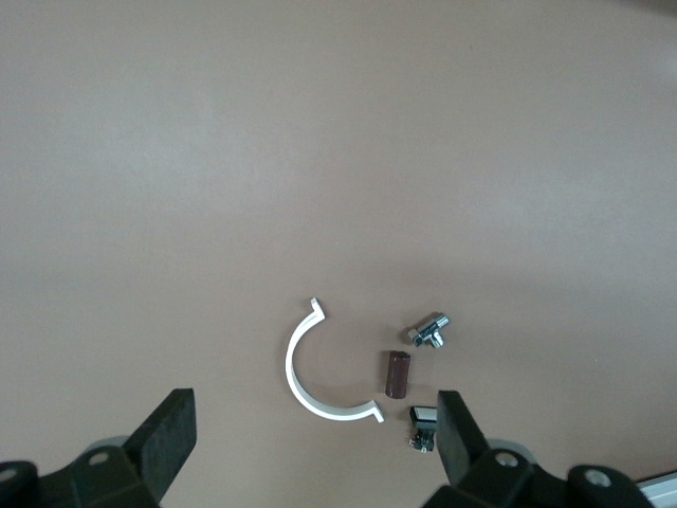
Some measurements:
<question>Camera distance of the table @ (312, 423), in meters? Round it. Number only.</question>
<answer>0.60</answer>
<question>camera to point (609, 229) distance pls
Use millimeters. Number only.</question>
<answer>589</answer>
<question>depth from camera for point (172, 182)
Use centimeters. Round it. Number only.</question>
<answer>55</answer>
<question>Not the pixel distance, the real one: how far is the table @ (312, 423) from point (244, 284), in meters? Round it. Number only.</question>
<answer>0.23</answer>
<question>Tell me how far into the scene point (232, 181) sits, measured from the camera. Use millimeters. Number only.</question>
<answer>552</answer>
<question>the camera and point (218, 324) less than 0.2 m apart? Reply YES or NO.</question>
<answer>NO.</answer>
